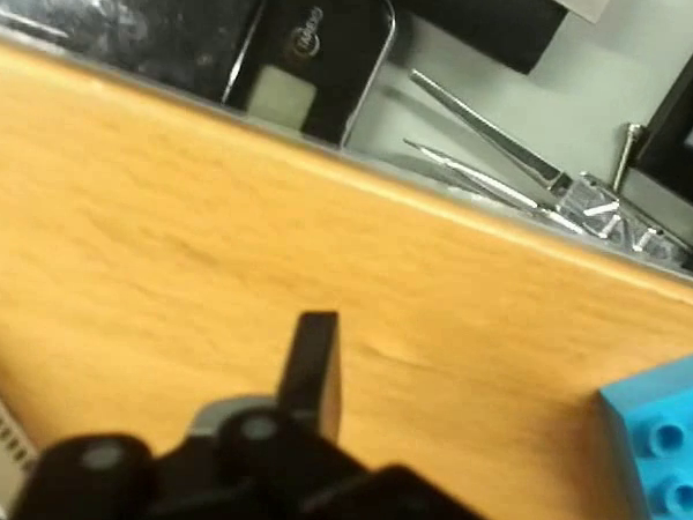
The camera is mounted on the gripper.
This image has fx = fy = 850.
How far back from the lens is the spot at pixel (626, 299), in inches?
8.2
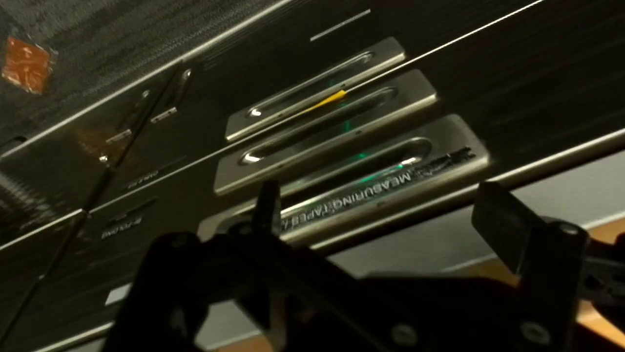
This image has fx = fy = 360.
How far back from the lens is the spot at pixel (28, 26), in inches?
35.6
